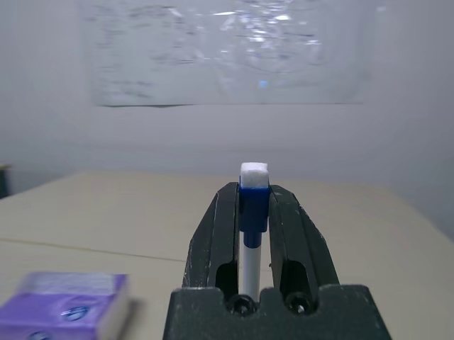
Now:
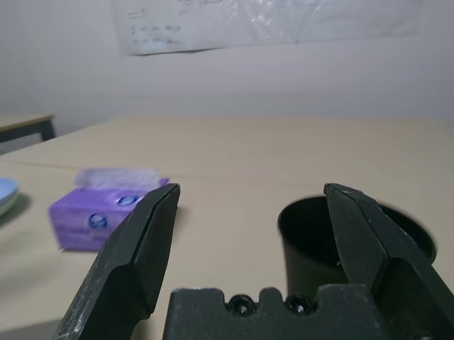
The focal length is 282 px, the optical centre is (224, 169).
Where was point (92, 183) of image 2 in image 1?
[38, 286]
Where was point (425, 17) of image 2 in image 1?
[375, 90]
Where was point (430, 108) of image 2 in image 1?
[384, 168]
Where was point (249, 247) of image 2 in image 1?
out of view
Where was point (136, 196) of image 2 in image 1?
[87, 307]
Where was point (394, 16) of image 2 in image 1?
[348, 87]
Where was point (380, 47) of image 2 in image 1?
[338, 113]
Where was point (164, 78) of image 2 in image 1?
[133, 129]
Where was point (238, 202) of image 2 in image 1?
hidden
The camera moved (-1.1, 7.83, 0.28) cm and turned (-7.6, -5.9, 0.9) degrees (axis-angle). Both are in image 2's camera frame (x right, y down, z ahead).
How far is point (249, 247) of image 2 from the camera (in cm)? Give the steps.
Same point in image 1: out of view, so can't triangulate
Depth by eye ≈ 33.7 cm
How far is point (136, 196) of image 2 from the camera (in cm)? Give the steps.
Same point in image 1: (87, 307)
Lens distortion: small
Without the rotation = (87, 307) rotated by (7.6, 5.9, -0.9) degrees = (129, 260)
Disparity in y = 260 - 196 = 64 px
Pixels from centre = 260 - 169 = 91 px
Depth = (focal length × move down - pixels from centre × move ahead) / disparity = (282 × 7.83 - 91 × 0.28) / 64 = (2208.06 - 25.48) / 64 = 2182.58 / 64 = 34.1 cm
